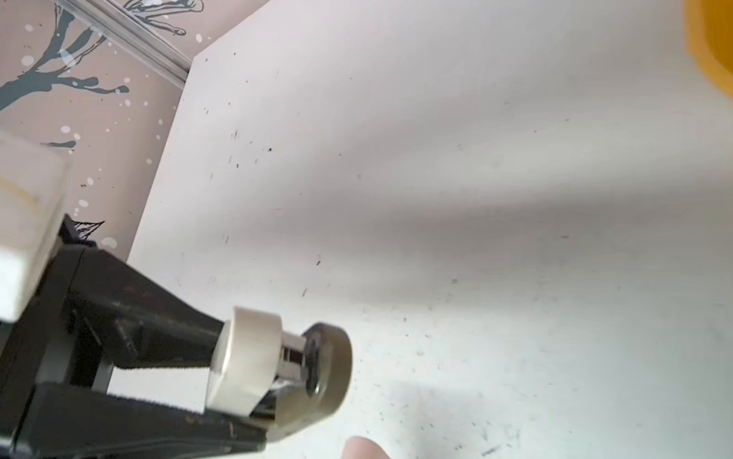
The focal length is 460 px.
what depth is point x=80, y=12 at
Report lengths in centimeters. 72.0 cm
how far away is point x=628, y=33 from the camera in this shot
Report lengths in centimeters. 31.8 cm
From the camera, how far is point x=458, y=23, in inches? 16.2 in
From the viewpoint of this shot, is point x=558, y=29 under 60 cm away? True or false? true
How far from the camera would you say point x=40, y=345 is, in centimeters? 13.3 cm
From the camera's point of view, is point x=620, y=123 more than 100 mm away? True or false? true
